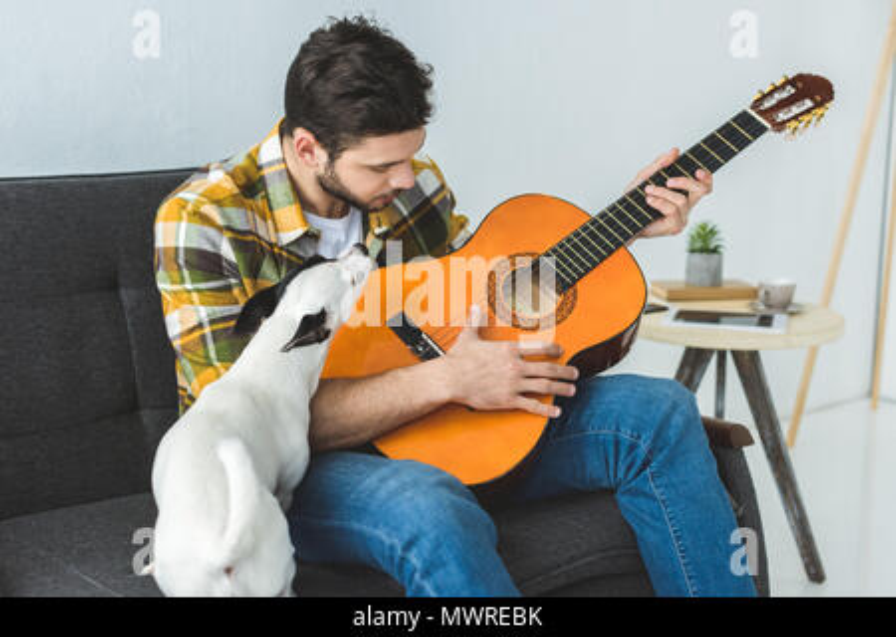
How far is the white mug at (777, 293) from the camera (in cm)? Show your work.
Opposite edges: (758, 295), (794, 295)
Actual size ~ 8.3 cm
Apparent size = 794 - 758 = 36 px
Focal length ~ 890 px
Distance = focal length * actual size / apparent size = 890 * 8.3 / 36 = 205.2 cm
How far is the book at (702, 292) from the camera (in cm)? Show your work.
Opposite edges: (650, 291), (758, 289)
Actual size ~ 26.0 cm
Apparent size = sqrt((758 - 650)**2 + (291 - 289)**2) = 108 px
Distance = focal length * actual size / apparent size = 890 * 26.0 / 108 = 214.3 cm
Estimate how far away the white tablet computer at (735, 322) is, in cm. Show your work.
Opposite edges: (668, 317), (786, 323)
Actual size ~ 25.7 cm
Apparent size = sqrt((786 - 668)**2 + (323 - 317)**2) = 118 px
Distance = focal length * actual size / apparent size = 890 * 25.7 / 118 = 193.8 cm
